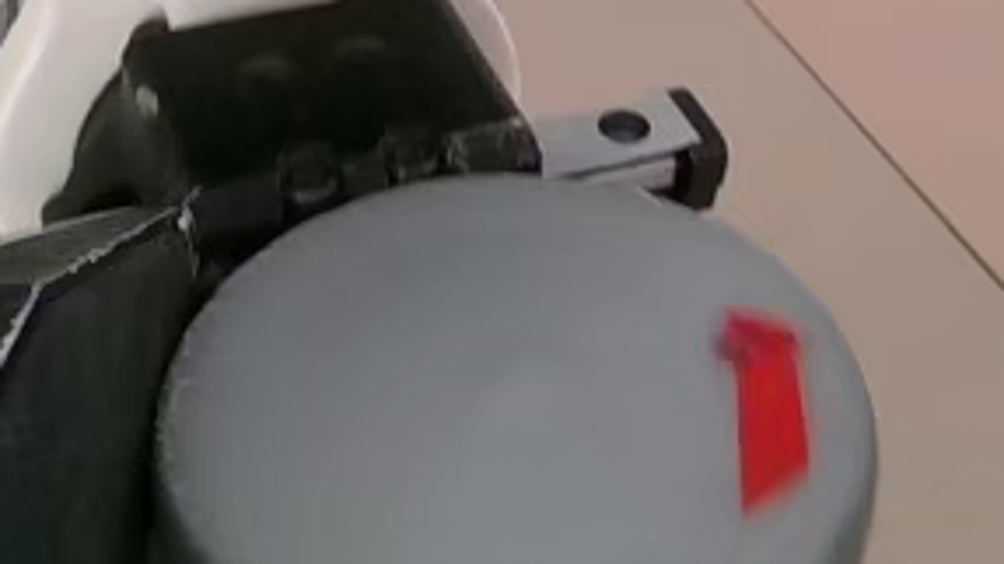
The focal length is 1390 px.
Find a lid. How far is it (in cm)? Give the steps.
Pixel: (505, 436)
Opposite edges: (159, 485), (869, 485)
Size in the image = 869 - 159 = 710 px
Real size ≈ 4.2 cm
Distance = focal length × real size / size in the image = 1390 × 4.2 / 710 = 8.2 cm
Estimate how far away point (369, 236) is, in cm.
10.0
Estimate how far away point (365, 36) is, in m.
0.135
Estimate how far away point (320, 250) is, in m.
0.099
